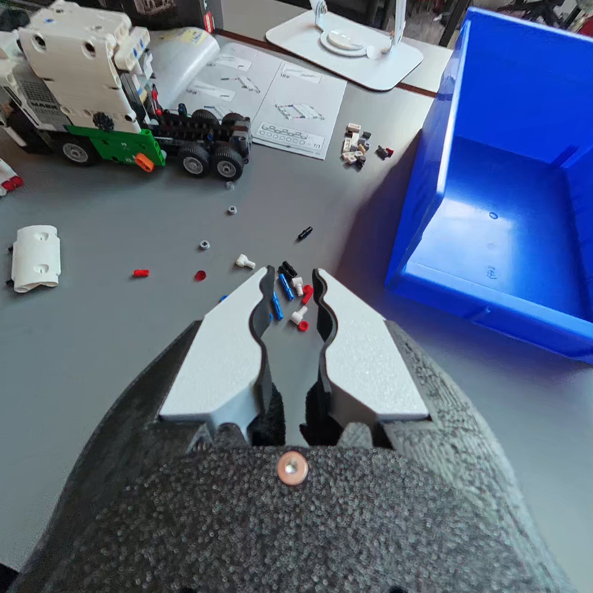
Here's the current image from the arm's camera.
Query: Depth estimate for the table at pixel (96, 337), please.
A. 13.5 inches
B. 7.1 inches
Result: B.
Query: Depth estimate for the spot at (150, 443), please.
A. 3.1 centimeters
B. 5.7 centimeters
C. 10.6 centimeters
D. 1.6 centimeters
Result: B.
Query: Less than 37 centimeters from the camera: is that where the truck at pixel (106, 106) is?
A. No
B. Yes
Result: B.
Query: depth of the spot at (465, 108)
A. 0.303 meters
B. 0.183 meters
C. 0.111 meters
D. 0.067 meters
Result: A.
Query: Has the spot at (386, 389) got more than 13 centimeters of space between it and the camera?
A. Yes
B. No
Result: B.
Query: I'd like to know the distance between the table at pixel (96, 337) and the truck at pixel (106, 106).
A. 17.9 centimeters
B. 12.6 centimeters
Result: A.
